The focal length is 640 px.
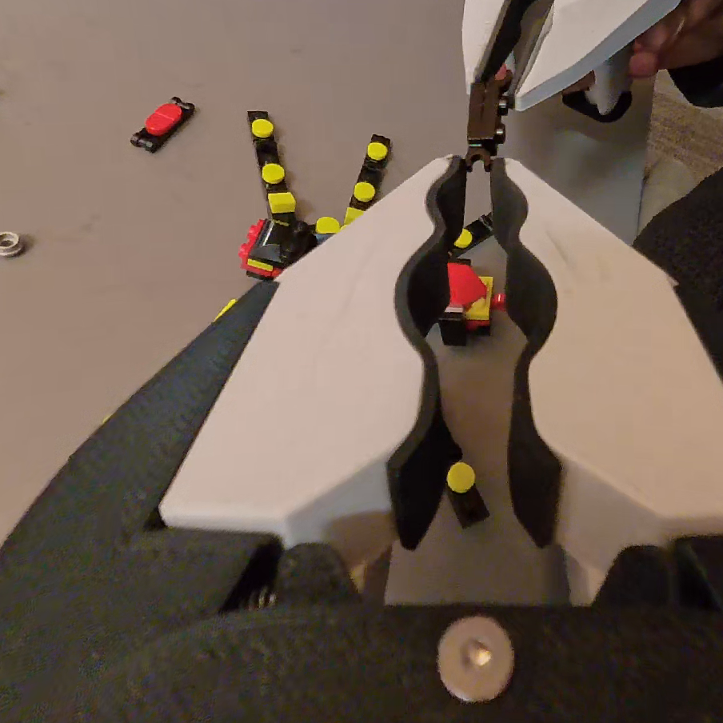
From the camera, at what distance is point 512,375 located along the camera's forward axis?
8.98 inches

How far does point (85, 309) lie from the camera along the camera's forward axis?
0.711ft

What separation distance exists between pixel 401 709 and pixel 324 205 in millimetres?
214

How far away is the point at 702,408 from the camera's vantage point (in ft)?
0.237

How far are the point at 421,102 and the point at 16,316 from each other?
0.591 feet

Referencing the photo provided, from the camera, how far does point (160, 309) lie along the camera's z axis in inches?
8.65

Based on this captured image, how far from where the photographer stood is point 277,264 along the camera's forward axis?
212 millimetres

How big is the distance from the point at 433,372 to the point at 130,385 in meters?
0.146

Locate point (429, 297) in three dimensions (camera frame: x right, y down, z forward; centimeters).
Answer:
(1.2, -1.1, 10.5)

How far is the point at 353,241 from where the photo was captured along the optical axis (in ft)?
0.340

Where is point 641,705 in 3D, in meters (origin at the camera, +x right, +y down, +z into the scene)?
(0.021, 0.025, 0.051)

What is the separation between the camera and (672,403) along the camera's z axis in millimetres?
73

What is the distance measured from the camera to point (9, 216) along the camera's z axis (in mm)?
227

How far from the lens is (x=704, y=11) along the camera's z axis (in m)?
0.199

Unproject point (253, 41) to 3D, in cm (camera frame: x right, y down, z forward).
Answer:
(-4.9, -14.7, 28.5)
